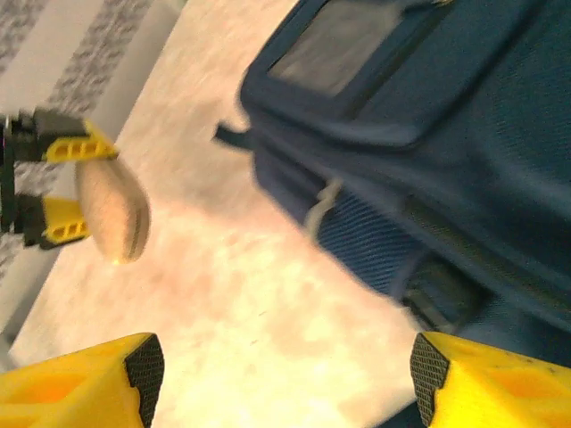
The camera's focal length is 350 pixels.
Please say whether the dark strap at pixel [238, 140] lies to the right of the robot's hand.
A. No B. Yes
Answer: A. No
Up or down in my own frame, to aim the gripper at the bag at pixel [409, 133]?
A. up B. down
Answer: A. up
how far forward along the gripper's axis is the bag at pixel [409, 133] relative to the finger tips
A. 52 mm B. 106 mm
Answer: B. 106 mm
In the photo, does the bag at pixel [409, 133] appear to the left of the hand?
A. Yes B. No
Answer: B. No
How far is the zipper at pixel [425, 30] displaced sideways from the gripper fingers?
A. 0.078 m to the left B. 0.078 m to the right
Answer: B. 0.078 m to the right
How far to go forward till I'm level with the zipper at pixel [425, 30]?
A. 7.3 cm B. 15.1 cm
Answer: B. 15.1 cm
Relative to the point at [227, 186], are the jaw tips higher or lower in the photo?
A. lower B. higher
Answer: A. lower
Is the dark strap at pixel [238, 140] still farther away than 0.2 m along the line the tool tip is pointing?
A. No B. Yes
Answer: B. Yes
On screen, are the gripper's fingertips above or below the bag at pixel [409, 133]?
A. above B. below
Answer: B. below
